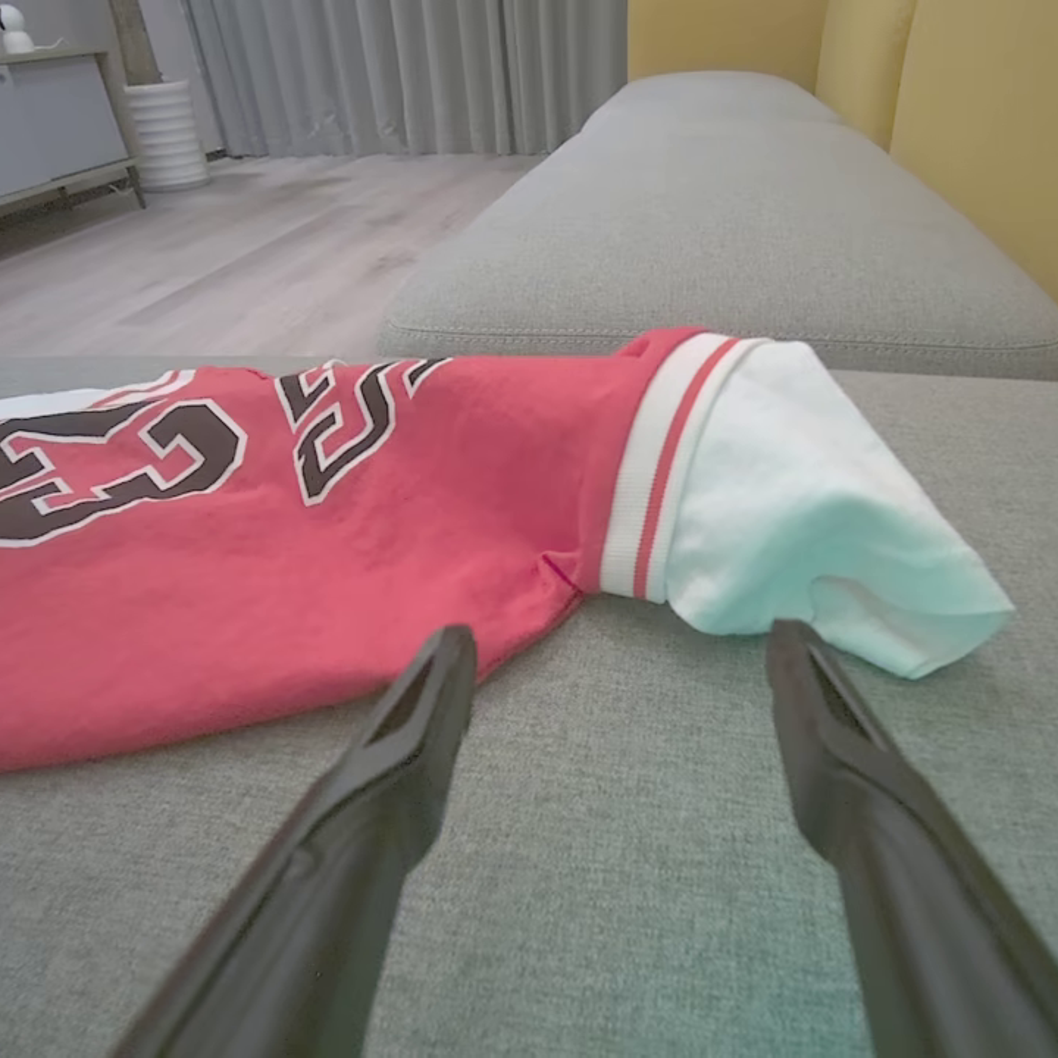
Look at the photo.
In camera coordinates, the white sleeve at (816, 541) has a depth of 16.7 cm.
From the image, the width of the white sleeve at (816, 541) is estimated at 6.1 cm.
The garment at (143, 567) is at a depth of 19.7 cm.
